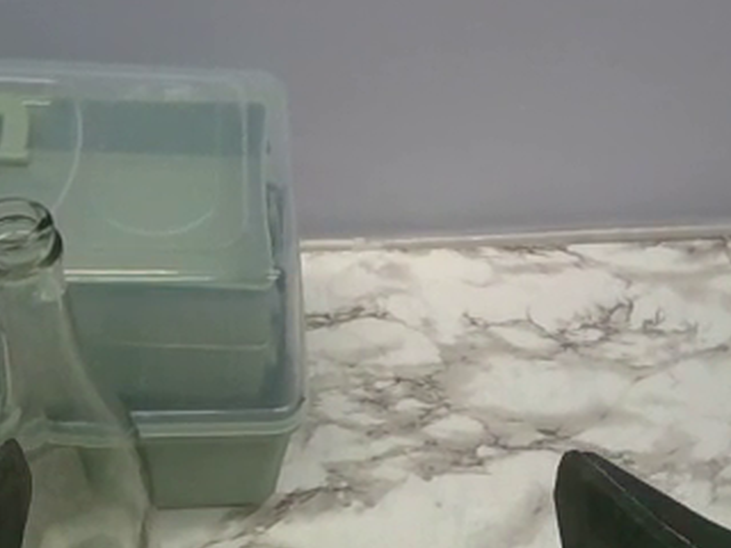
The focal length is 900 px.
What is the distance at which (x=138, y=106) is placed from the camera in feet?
1.68

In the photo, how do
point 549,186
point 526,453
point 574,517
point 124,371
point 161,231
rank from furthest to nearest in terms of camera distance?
point 549,186
point 526,453
point 124,371
point 161,231
point 574,517

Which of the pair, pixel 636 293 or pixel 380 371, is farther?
pixel 636 293

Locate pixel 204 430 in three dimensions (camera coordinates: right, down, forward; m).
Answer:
(-0.088, 0.086, 0.482)

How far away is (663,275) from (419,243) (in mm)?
216

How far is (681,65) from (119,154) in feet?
1.52

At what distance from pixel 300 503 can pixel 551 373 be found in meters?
0.23

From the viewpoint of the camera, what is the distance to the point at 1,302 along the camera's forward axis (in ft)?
1.05

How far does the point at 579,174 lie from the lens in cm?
78.3

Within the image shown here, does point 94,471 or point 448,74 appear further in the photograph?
point 448,74

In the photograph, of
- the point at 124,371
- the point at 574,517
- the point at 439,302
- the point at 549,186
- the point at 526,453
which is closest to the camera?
the point at 574,517

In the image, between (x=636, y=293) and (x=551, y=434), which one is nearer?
(x=551, y=434)

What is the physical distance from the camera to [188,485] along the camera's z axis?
542 millimetres

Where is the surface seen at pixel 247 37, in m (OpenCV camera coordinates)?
(-0.082, -0.163, 0.635)

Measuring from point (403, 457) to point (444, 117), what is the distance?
0.27m

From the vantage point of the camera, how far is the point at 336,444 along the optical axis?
621 millimetres

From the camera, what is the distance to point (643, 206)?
82.5 cm

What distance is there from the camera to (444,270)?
2.501 ft

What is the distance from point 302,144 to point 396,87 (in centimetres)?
8.3

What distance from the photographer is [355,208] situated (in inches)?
29.92

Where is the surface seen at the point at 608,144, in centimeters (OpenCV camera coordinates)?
(20.3, -10.6, 76.8)

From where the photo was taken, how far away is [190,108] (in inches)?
20.43
